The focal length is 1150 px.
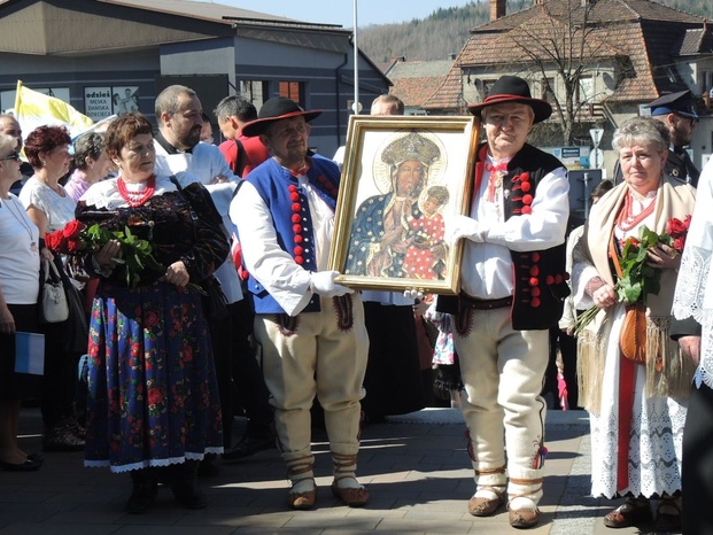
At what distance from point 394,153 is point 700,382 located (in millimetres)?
2225

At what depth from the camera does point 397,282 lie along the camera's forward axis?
5.56 m

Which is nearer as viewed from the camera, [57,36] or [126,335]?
[126,335]

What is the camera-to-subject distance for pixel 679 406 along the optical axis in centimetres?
537

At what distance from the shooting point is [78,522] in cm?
583

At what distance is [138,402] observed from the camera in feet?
19.0

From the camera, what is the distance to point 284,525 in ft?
18.7

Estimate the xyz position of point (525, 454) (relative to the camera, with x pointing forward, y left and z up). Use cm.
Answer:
(557, -81, -90)

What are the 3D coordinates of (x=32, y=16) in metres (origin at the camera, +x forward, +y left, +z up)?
(32.18, 9.05, 7.01)

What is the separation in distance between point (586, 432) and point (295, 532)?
2671mm

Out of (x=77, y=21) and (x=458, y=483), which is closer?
(x=458, y=483)

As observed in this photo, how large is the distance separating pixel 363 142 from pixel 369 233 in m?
0.49

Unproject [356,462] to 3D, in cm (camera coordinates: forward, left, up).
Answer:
(673, 0, -114)

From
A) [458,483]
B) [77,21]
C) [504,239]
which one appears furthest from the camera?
[77,21]

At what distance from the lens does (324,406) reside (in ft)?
19.8

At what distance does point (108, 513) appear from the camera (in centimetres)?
599

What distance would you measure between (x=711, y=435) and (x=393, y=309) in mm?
4107

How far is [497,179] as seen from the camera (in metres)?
5.58

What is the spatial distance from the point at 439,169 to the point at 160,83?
14.2 m

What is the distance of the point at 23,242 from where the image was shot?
691 centimetres

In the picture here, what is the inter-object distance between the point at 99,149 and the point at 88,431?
2626 millimetres

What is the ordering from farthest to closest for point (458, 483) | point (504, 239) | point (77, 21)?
point (77, 21) > point (458, 483) > point (504, 239)

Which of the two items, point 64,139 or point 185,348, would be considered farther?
point 64,139
